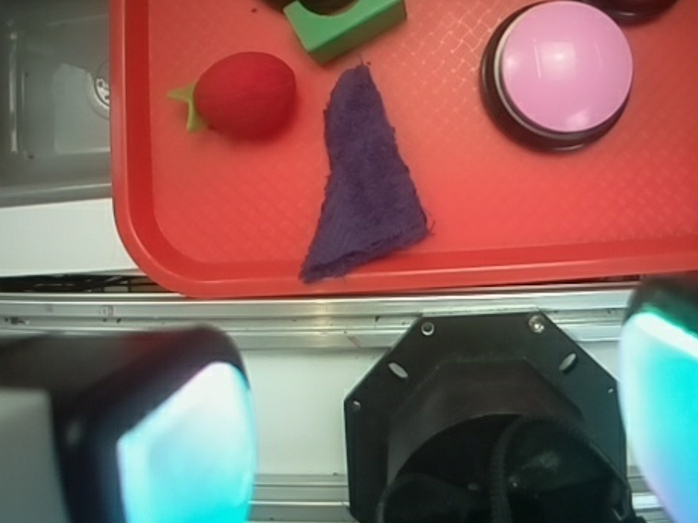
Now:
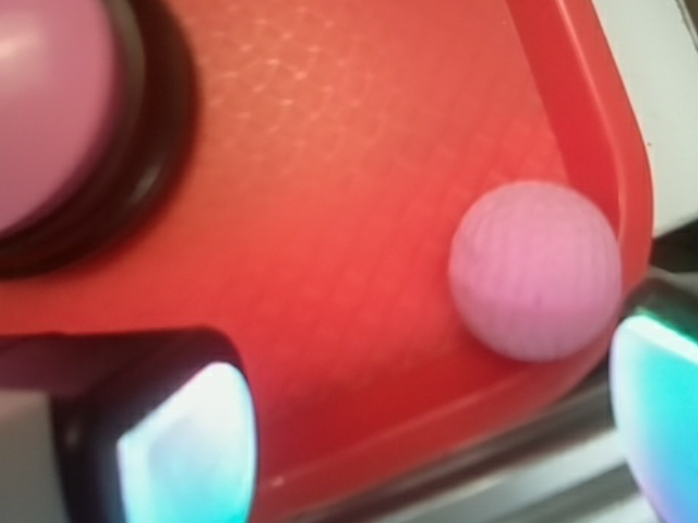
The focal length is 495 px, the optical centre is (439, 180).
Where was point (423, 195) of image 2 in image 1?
out of view
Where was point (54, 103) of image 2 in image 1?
[608, 92]
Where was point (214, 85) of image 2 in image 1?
[631, 94]
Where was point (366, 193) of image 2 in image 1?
[680, 157]
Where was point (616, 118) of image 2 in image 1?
out of view
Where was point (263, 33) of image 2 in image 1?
[655, 76]
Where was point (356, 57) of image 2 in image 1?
[690, 97]
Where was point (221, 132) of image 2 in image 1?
[629, 114]
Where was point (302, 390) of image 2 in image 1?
[633, 231]
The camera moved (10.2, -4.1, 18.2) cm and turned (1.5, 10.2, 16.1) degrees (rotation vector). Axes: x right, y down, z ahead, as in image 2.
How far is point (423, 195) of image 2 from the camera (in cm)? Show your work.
Same point in image 1: out of view, so can't triangulate
Estimated depth: about 13.5 cm
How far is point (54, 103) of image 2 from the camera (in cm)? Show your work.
Same point in image 1: (608, 92)
Lens distortion: too large to triangulate
Estimated depth: about 9.1 cm
